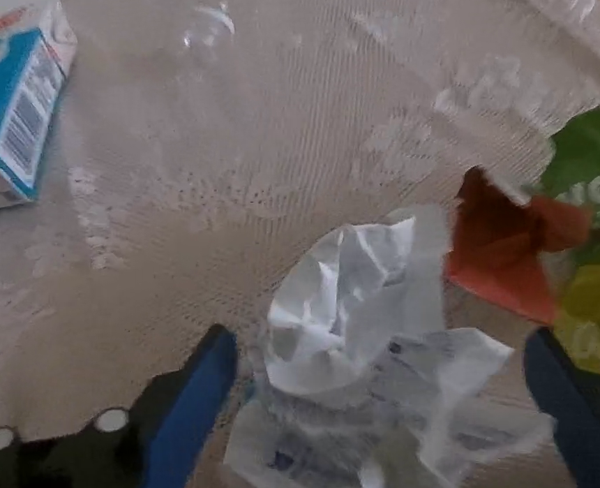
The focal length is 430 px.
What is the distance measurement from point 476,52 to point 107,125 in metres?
0.187

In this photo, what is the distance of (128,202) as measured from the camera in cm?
17.0

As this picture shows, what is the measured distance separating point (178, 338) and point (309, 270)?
0.220ft

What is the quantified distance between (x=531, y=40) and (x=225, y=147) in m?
0.175

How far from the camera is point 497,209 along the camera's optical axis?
125 millimetres

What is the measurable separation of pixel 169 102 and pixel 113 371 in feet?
0.396

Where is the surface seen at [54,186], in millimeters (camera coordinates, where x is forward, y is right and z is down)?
(176, -116, -25)

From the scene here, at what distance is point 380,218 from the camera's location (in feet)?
0.524

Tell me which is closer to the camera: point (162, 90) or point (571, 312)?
point (571, 312)

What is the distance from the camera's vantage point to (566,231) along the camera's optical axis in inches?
4.50

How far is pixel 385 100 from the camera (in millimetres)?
182

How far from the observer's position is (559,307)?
13.7 centimetres

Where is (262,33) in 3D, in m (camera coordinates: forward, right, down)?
(0.204, -0.023, -0.107)

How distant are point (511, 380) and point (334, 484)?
0.074m

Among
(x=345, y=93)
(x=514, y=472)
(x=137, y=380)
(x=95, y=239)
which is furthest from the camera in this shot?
(x=345, y=93)

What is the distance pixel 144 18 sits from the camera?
21.6cm

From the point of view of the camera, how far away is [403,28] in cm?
20.1

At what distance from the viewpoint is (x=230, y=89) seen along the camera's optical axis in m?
0.190

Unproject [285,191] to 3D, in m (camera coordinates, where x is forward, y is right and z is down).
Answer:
(0.167, -0.006, -0.020)

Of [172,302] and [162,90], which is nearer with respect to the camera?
[172,302]

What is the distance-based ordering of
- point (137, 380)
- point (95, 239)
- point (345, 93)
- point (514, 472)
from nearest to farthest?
point (514, 472) < point (137, 380) < point (95, 239) < point (345, 93)

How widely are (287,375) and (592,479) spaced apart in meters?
0.072

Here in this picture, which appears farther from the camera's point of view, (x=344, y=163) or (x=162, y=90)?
(x=162, y=90)
